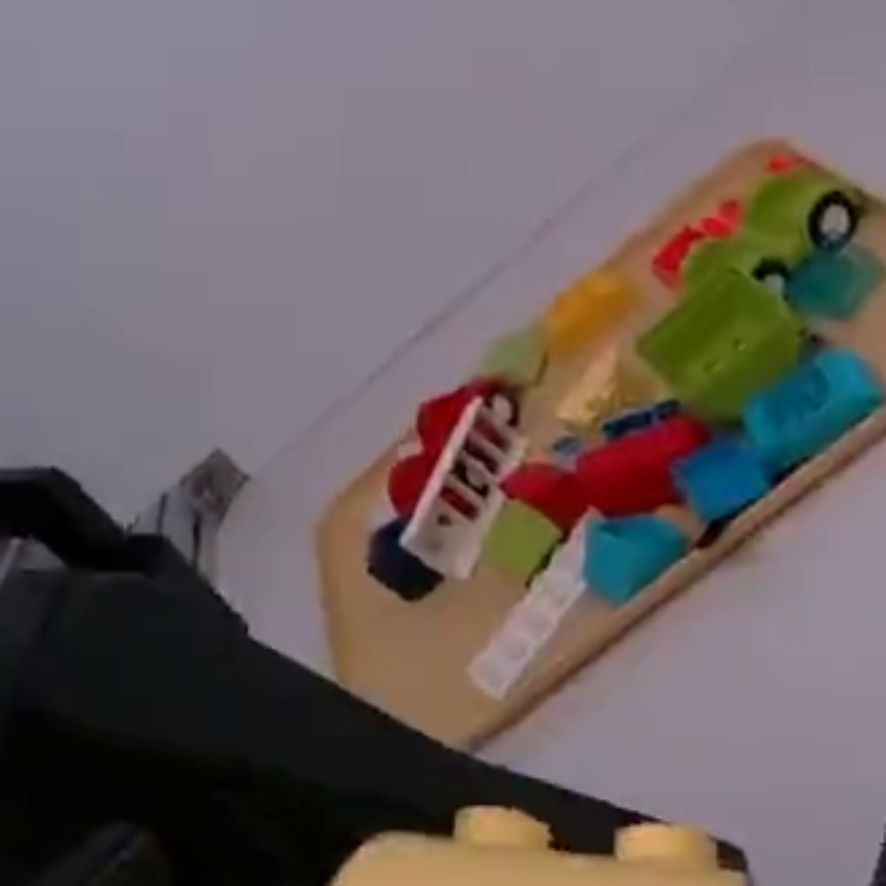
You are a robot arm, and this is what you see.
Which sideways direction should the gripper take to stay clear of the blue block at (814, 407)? Left.
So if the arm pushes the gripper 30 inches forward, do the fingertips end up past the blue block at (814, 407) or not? Yes.
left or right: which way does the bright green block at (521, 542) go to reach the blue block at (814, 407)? Right.
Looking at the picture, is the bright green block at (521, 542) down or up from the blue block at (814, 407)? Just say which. Down.
